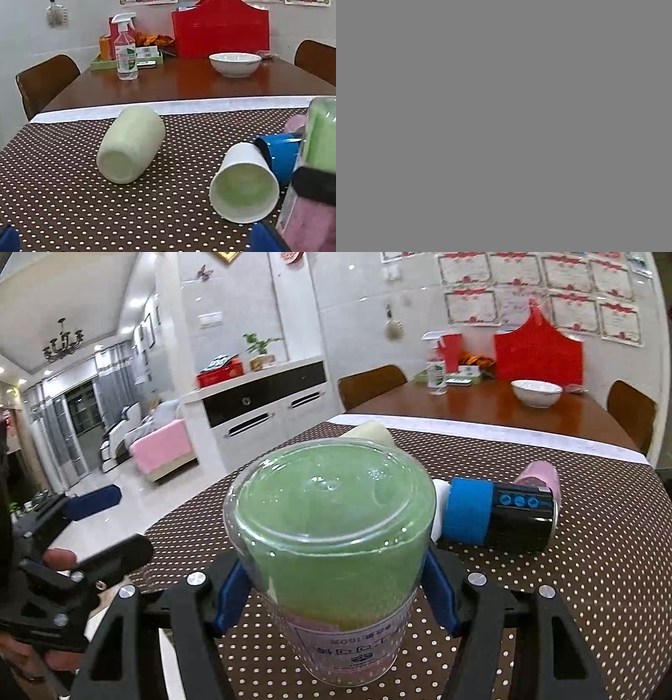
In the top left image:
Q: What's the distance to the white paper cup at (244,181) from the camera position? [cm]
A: 31.2
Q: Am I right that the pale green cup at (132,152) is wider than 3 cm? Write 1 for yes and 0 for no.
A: 1
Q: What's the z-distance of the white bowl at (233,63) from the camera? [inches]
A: 32.7
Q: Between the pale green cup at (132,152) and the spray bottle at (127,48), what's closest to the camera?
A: pale green cup
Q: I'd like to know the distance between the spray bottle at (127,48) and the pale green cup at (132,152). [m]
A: 0.630
